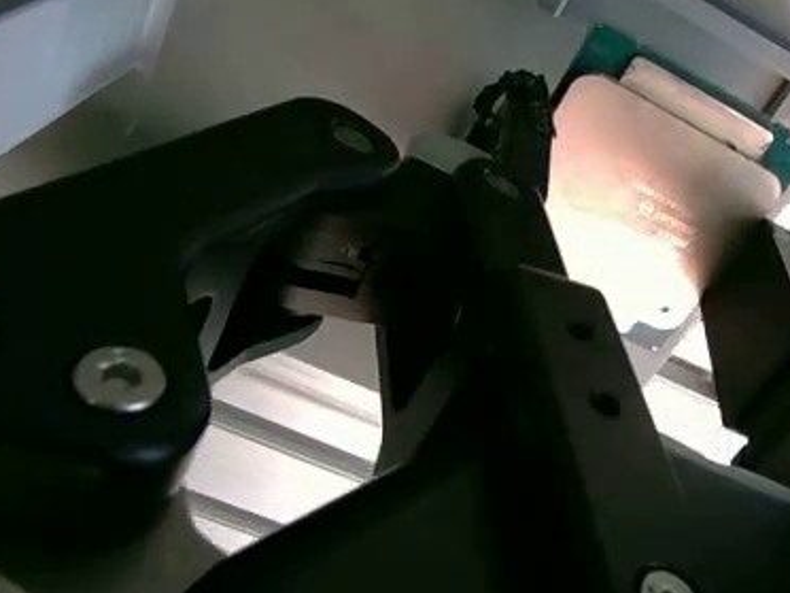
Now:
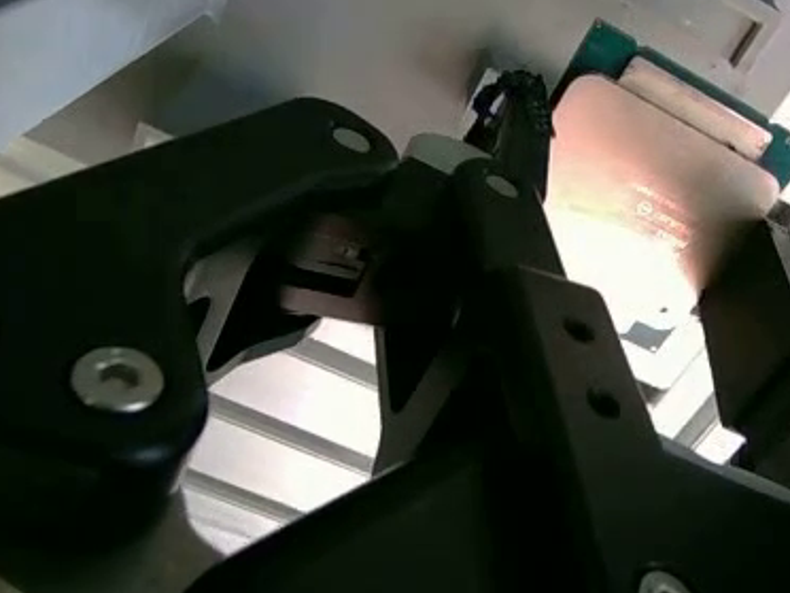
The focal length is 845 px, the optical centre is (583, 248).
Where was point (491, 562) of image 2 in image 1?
on the gripper
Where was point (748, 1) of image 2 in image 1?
[778, 55]
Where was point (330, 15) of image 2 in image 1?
[282, 68]
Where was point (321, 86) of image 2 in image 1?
hidden
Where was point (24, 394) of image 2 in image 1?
on the gripper
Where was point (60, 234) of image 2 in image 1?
on the gripper
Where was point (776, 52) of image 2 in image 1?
out of view
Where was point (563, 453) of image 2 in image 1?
on the gripper
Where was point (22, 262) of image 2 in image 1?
on the gripper
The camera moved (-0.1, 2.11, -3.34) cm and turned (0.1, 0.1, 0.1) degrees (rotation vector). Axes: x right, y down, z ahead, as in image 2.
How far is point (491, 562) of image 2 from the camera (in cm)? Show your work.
In image 1: it moves with the camera, so can't triangulate
Estimated depth ≈ 7.0 cm
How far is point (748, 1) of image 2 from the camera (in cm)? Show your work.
In image 1: (778, 55)
Lens distortion: small
Without the rotation = (778, 55) rotated by (-0.1, -0.1, -0.1) degrees = (776, 56)
Shift in y = 56 − 1 = 55 px
Pixels from centre = 56 − 248 = -192 px
Depth = (focal length × move down − pixels from centre × move ahead) ÷ shift = (845 × 2.11 − (-192) × (-3.34)) ÷ 55 = (1782.95 − 641.28) ÷ 55 = 1141.67 ÷ 55 = 20.8 cm
